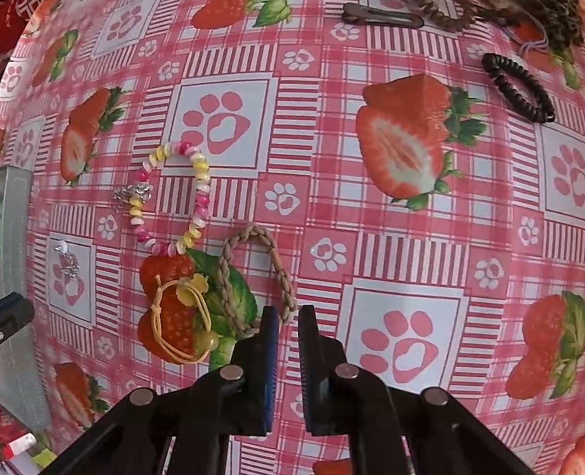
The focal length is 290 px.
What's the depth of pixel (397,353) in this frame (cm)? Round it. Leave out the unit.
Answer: 15
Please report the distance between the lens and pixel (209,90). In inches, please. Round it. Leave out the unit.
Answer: 7
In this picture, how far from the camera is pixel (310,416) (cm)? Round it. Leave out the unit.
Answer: 7
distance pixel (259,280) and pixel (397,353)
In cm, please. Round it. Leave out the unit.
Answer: 9
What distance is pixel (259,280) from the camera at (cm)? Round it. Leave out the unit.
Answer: 17
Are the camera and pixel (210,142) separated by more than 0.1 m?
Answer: Yep.
